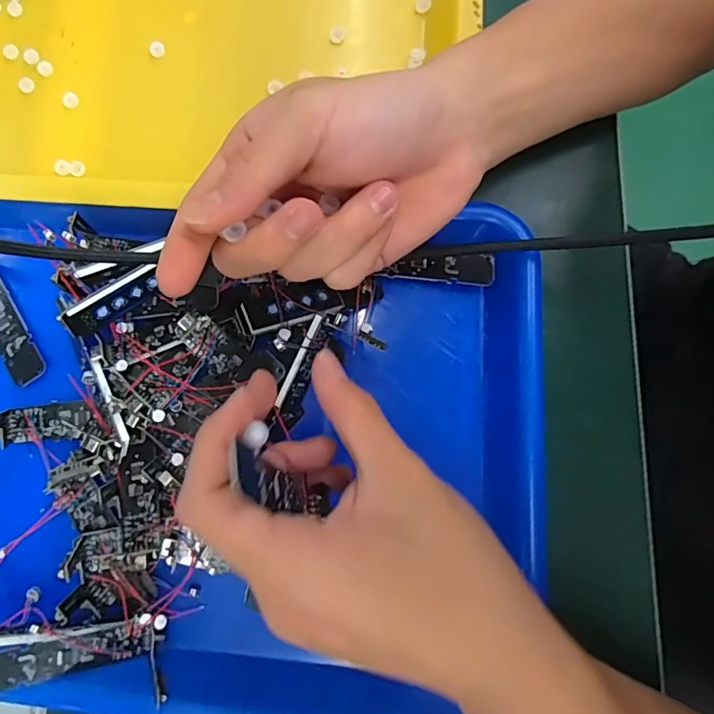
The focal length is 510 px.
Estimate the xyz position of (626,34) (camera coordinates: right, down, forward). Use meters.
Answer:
(0.118, -0.144, 0.229)

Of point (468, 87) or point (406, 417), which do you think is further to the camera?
point (406, 417)

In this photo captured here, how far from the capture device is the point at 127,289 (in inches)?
8.98

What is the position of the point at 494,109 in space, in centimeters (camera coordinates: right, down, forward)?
(5.5, -10.0, 20.5)

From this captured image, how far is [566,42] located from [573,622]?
258 mm

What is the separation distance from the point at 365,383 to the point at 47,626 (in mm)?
188

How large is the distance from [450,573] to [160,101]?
0.923ft

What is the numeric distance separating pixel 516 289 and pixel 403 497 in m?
0.140

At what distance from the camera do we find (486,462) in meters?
0.274

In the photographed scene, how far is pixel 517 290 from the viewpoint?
10.74 inches

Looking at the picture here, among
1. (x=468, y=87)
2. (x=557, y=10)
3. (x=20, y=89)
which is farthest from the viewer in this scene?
(x=20, y=89)

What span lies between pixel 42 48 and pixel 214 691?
14.32 inches

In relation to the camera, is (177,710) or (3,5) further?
(3,5)

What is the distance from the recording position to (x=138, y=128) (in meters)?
0.273

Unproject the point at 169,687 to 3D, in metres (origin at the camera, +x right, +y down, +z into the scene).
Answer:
(-0.086, 0.147, 0.241)

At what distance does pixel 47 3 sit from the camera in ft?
0.880

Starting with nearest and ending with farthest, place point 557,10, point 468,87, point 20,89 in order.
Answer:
1. point 468,87
2. point 557,10
3. point 20,89

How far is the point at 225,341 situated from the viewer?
25.1cm

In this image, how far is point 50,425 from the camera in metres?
0.252

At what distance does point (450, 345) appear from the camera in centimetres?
28.2

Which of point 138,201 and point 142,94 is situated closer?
point 138,201

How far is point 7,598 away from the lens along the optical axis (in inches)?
10.01

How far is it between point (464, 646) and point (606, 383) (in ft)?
0.545
